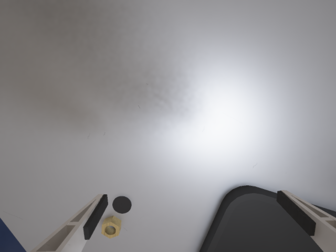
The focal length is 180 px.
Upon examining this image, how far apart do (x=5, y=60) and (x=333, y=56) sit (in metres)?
0.308

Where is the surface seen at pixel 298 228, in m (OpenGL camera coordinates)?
(0.150, -0.117, -0.211)

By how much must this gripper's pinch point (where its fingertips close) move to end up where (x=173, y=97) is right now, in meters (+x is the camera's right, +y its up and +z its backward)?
(-0.007, 0.066, -0.082)

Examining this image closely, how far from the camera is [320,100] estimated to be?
18.2 centimetres

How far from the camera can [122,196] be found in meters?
0.205

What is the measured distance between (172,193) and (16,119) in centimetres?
17.9

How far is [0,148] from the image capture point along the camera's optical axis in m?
0.194

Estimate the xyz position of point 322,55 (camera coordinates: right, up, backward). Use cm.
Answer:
(14.5, 6.6, -17.3)

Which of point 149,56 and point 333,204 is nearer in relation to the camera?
point 149,56

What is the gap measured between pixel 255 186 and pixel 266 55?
13.5 centimetres

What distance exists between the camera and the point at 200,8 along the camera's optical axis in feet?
0.538

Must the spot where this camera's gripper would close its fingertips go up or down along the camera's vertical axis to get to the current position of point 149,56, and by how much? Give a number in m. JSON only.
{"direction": "up", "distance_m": 0.103}

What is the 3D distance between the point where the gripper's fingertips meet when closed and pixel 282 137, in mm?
142

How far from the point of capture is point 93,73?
0.177 m

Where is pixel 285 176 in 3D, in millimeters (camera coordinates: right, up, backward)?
(127, -55, -200)

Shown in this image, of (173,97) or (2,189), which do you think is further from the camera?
(2,189)

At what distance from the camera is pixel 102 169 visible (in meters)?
0.199

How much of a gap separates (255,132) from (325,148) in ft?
0.254

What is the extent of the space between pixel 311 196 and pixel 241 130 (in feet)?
0.372

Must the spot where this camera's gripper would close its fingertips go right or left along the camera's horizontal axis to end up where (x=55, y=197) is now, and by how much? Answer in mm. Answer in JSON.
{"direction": "left", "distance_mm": 139}

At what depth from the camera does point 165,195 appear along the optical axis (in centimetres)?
20.6

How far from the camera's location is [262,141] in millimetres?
192

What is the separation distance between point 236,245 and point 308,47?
223 millimetres

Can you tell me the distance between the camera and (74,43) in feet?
0.560

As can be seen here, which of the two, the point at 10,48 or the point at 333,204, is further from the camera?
the point at 333,204
